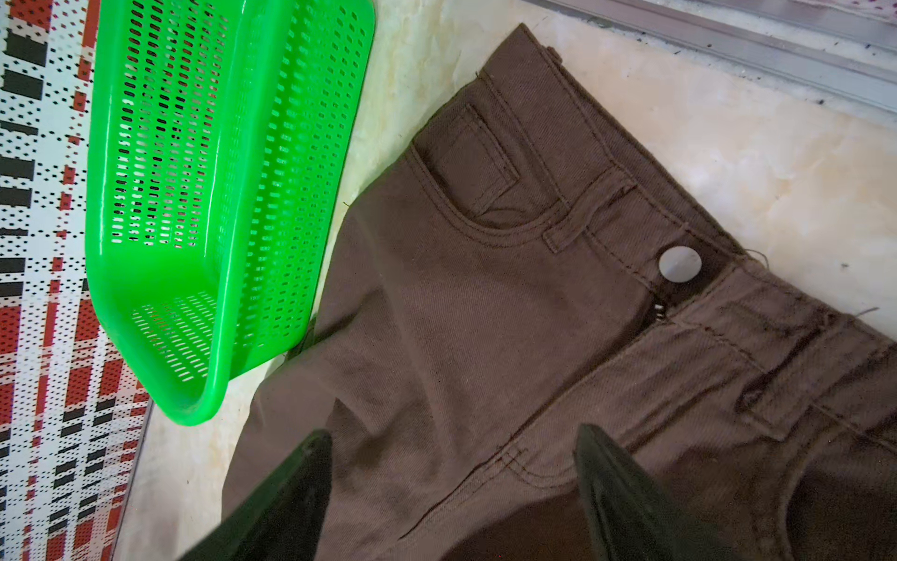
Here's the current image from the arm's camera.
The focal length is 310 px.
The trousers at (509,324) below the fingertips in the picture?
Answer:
no
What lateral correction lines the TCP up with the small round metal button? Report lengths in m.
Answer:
0.116 meters to the right
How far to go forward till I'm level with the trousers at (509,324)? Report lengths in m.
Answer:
0.101 meters
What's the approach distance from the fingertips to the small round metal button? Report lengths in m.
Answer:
0.085 meters
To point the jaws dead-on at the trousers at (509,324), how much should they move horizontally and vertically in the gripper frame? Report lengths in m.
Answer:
0.036 meters to the right; 0.025 meters down
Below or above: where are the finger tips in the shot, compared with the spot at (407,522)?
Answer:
above
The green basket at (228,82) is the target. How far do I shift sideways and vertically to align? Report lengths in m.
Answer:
0.251 meters to the left; 0.112 meters up
